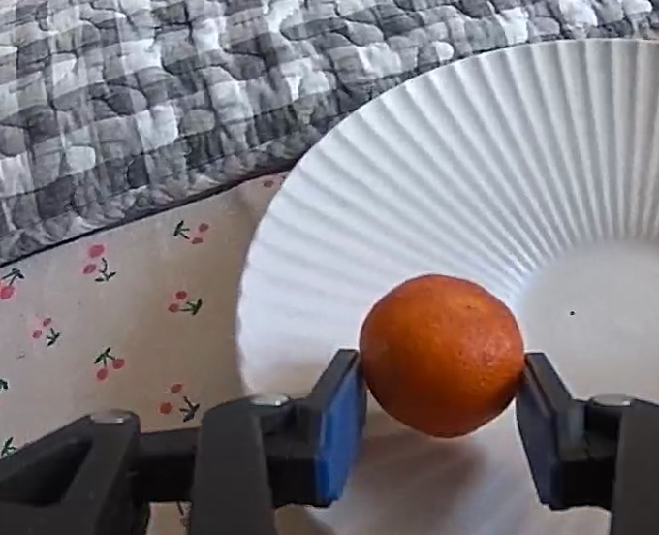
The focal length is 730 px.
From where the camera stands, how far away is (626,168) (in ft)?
0.750

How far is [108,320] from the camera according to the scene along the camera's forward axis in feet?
0.807

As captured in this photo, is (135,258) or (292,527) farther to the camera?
(135,258)

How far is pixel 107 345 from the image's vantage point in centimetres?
23.9

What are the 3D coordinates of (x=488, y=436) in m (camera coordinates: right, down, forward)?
(0.039, 0.043, 0.177)

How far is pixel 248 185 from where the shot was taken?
0.904 feet

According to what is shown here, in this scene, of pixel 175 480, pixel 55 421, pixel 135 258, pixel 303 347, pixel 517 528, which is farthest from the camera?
pixel 135 258

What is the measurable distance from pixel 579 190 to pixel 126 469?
18.6 cm

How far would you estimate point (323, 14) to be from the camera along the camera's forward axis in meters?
0.287

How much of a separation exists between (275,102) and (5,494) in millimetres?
216

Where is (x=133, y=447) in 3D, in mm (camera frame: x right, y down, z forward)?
(-27, 24, 94)

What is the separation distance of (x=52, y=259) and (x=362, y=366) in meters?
0.172

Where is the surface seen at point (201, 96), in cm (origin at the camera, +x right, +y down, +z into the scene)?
(-5.2, -6.6, 27.8)

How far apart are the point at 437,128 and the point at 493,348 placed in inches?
4.63

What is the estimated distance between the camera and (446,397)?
5.33 inches

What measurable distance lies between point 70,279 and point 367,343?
15.8 centimetres

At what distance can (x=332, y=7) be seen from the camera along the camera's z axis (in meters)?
0.289

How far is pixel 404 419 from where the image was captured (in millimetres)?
143

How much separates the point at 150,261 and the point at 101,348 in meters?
0.040

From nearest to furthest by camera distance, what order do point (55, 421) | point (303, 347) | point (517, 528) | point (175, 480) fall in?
point (175, 480) < point (517, 528) < point (303, 347) < point (55, 421)

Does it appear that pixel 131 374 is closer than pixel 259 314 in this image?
No

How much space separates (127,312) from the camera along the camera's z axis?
24.7 cm

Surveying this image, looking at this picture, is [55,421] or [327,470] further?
[55,421]
